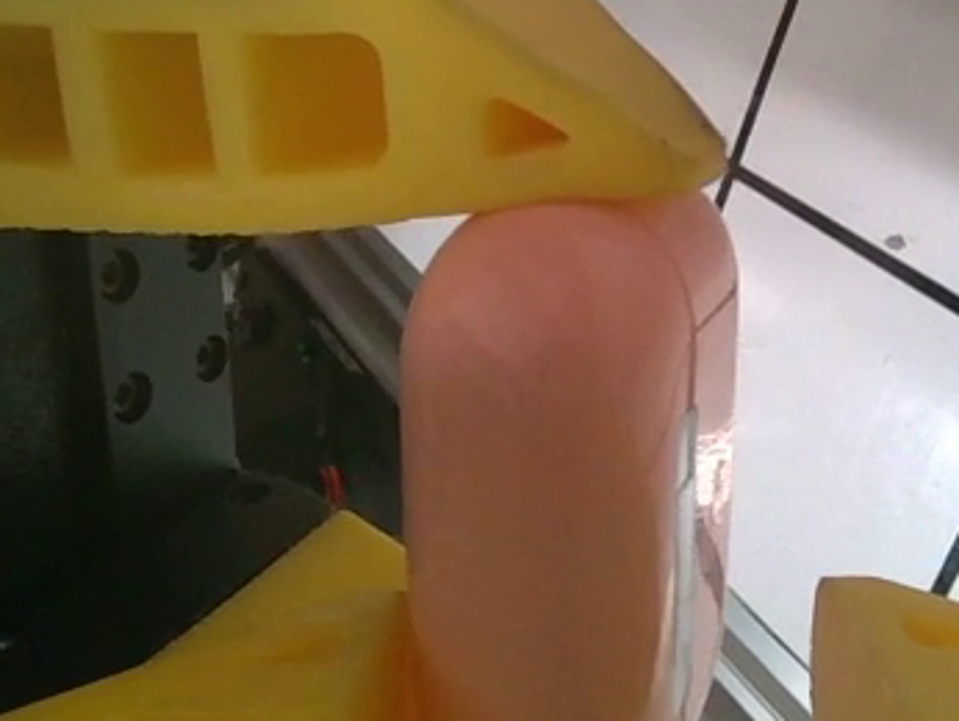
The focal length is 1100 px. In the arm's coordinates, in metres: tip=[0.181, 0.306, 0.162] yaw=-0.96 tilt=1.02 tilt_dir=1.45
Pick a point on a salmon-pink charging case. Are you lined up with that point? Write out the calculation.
Salmon-pink charging case: pixel (572, 328)
Spot straight below the gripper: (611, 640)
Gap right in the image ≈ 0.013 m (as if seen from straight overhead; perspective puts the point's pixel left of the landing spot)
Gap up in the image ≈ 0.026 m
Image right, in the arm's axes = (cos(yaw), sin(yaw)) = (cos(-0.96), sin(-0.96)) = (0.574, -0.819)
Image up, in the arm's axes = (-sin(yaw), cos(yaw)) = (0.819, 0.574)
Move = gap right · image right + gap up · image up = 0.013 · (0.574, -0.819) + 0.026 · (0.819, 0.574) = (0.029, 0.004) m
Goal = tip + move = (0.181, 0.306) + (0.029, 0.004) = (0.210, 0.310) m
Length of the move = √(0.029² + 0.004²) = 0.029 m
Lined up (within 0.02 m)? 0.029 ≥ 0.02, so no
